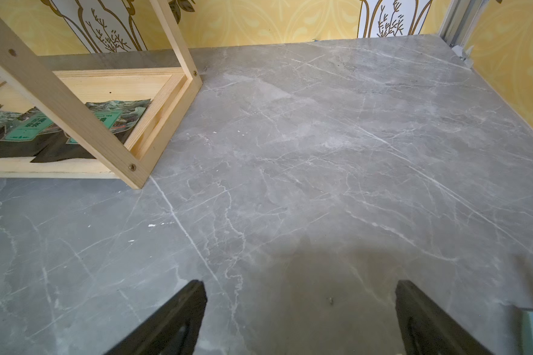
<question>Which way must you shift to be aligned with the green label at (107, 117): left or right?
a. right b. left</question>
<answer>b</answer>
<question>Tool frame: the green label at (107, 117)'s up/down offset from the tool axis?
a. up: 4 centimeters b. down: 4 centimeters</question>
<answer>a</answer>
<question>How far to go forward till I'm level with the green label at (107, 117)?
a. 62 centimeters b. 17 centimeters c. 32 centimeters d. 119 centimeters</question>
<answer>b</answer>
